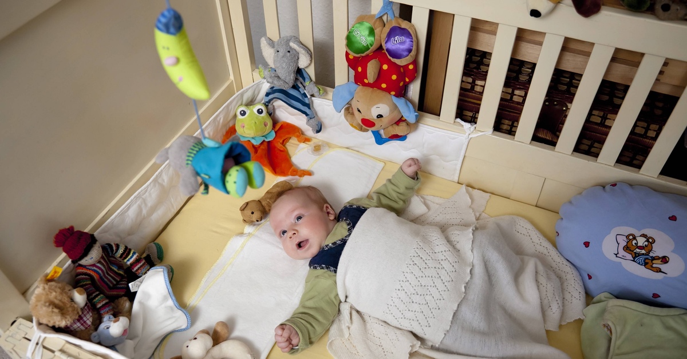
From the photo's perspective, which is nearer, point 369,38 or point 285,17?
point 369,38

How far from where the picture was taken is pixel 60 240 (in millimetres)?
1162

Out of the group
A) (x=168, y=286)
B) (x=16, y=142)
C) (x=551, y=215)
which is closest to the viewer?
(x=16, y=142)

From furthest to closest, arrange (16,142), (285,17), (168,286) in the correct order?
(285,17), (168,286), (16,142)

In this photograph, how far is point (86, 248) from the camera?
1168mm

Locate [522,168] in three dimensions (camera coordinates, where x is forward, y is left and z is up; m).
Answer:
(1.49, -0.54, 0.03)

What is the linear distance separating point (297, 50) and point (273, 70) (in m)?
0.11

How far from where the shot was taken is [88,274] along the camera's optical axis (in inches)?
47.0

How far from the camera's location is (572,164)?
55.4 inches

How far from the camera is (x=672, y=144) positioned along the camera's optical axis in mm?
1251

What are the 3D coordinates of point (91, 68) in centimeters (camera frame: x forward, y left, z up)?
(117, 59, 26)

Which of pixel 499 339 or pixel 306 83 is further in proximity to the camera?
pixel 306 83

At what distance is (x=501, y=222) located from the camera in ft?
4.76

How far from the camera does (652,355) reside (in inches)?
45.2

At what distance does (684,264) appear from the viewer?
46.5 inches

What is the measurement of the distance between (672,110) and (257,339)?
1181 mm

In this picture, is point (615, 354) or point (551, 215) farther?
point (551, 215)

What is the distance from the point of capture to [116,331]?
3.75ft

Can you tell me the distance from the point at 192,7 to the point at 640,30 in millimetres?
1176

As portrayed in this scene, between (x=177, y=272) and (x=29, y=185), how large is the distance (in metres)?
0.46

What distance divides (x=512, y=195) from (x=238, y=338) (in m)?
0.93

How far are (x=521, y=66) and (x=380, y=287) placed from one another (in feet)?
2.61

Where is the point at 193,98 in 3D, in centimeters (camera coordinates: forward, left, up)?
(76, 23, 12)
